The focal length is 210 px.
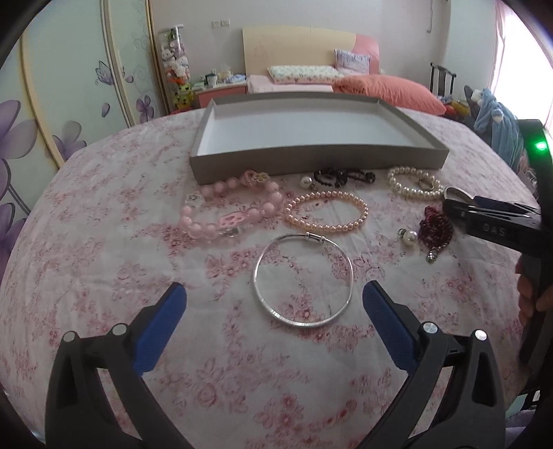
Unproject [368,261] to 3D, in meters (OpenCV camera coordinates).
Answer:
(0.070, 0.027, 0.147)

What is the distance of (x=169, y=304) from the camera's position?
8.6cm

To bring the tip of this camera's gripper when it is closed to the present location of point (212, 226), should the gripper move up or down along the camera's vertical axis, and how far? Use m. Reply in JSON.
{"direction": "up", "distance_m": 0.034}

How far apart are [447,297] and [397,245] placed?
6.4 cm

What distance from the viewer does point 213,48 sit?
1460 millimetres

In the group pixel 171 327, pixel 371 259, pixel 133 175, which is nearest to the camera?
pixel 171 327

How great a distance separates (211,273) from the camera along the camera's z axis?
0.144 m

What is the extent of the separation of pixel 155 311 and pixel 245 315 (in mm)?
62

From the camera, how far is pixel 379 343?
0.352 feet

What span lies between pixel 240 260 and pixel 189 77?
7.113 feet

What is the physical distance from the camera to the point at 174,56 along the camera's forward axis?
129.5cm

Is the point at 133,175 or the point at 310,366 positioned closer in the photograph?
the point at 310,366

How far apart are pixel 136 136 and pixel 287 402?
452mm

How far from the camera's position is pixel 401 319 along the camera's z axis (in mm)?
69

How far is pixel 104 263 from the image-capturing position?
14.5 centimetres

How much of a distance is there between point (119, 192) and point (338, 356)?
0.281 metres

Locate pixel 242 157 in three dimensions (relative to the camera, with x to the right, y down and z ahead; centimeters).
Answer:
(-3.1, -6.2, 18.7)

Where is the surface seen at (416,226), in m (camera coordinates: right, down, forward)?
(0.132, 0.001, 0.167)

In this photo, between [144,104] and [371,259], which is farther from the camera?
[144,104]

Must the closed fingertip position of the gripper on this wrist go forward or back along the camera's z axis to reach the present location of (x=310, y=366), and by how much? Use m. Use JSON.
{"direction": "back", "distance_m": 0.028}

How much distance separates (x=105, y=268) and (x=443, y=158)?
1.351ft

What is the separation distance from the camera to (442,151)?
203 mm

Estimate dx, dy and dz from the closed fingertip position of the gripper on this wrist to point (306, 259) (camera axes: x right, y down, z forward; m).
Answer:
(0.022, -0.010, 0.020)

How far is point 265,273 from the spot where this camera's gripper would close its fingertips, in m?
0.015

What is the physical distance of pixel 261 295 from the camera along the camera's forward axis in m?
0.131

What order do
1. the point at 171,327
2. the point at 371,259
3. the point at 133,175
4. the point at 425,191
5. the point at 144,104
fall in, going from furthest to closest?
the point at 144,104 > the point at 133,175 > the point at 425,191 > the point at 371,259 > the point at 171,327

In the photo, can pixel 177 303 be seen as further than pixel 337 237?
No
